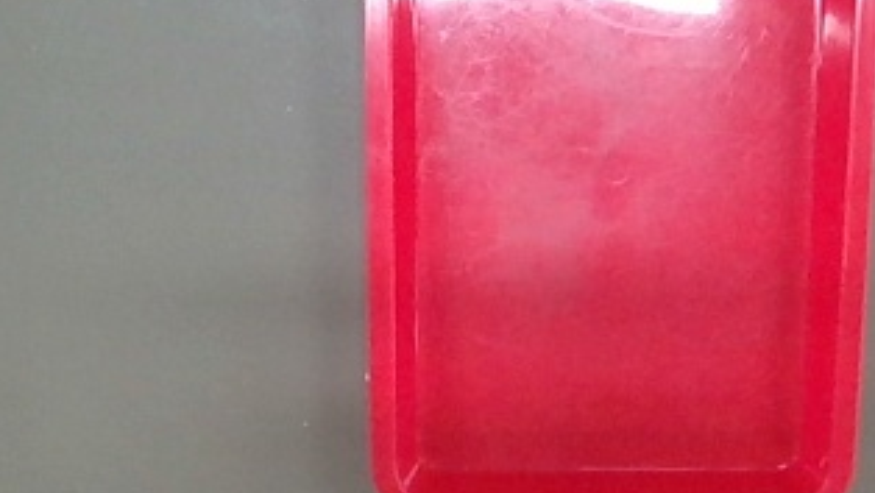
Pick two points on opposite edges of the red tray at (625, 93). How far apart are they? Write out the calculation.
Physical size: about 26.3 cm
Edges: (369, 215), (868, 215)
Apparent size = 868 - 369 = 499 px
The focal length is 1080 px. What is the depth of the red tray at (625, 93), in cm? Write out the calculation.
Depth = focal length * physical size / apparent size = 1080 * 26.3 / 499 = 56.9 cm
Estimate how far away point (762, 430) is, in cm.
61.5
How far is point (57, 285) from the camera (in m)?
0.598
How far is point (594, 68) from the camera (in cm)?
58.2
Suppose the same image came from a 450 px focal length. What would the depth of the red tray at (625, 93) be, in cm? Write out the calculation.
Depth = focal length * physical size / apparent size = 450 * 26.3 / 499 = 23.7 cm
